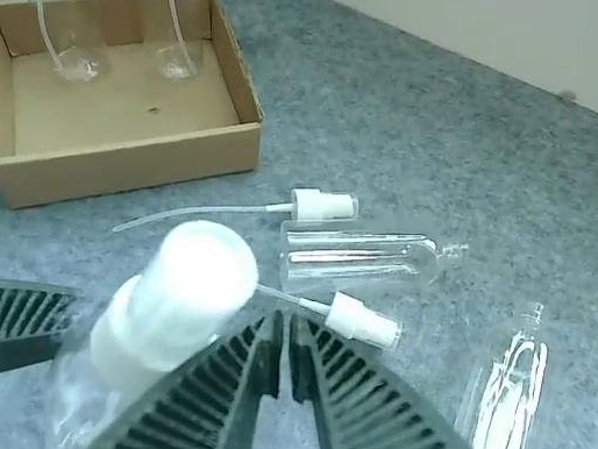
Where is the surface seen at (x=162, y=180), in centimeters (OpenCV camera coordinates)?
(-8.6, -2.7, 33.4)

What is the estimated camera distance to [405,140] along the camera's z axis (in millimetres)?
388

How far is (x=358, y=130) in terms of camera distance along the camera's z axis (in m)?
0.388

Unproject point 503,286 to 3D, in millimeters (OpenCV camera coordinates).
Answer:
(127, 39, 323)

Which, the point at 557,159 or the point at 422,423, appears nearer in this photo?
the point at 422,423

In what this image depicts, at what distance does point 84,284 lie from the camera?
29.6cm

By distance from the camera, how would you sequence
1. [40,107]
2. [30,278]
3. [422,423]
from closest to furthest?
1. [422,423]
2. [30,278]
3. [40,107]

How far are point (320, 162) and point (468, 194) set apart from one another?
0.349 feet

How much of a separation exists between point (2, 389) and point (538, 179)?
0.357m

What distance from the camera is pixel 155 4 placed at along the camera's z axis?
34.9 centimetres

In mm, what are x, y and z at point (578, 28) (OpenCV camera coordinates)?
(214, -150, 394)

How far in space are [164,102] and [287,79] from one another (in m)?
0.097

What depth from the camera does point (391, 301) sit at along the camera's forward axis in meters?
0.309

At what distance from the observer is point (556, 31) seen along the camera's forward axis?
0.404m

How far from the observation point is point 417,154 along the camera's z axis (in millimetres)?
381

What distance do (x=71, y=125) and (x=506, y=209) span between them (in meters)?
0.302

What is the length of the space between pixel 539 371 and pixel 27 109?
0.364 m

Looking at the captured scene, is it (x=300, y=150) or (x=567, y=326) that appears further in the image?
(x=300, y=150)

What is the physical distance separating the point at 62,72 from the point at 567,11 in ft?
1.230

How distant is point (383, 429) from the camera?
8.8 cm

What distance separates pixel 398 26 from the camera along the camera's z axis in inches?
18.43

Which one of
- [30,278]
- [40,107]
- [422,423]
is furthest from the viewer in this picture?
[40,107]

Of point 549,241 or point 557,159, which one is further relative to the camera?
point 557,159
